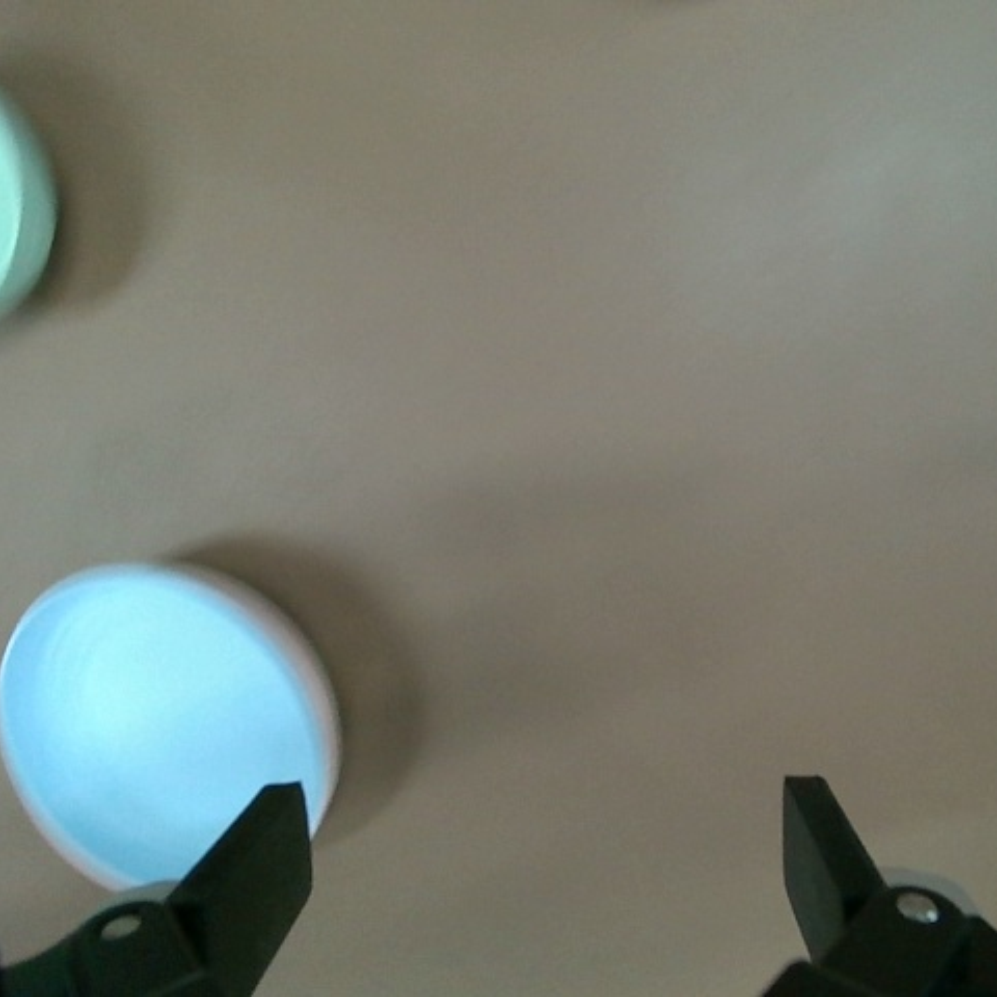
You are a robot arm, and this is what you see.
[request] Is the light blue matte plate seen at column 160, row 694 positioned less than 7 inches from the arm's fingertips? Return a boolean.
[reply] false
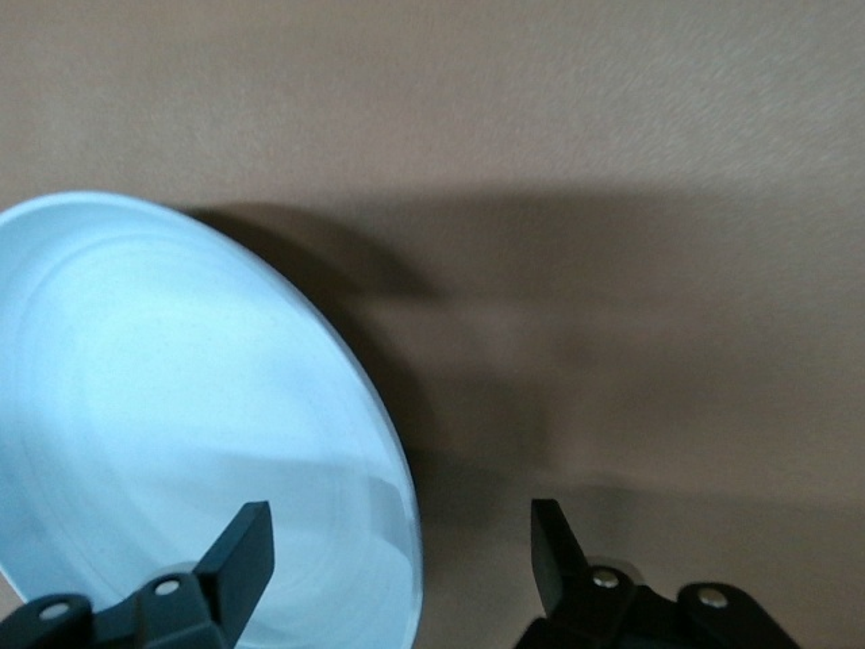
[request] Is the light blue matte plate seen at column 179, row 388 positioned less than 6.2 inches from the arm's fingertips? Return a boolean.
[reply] true
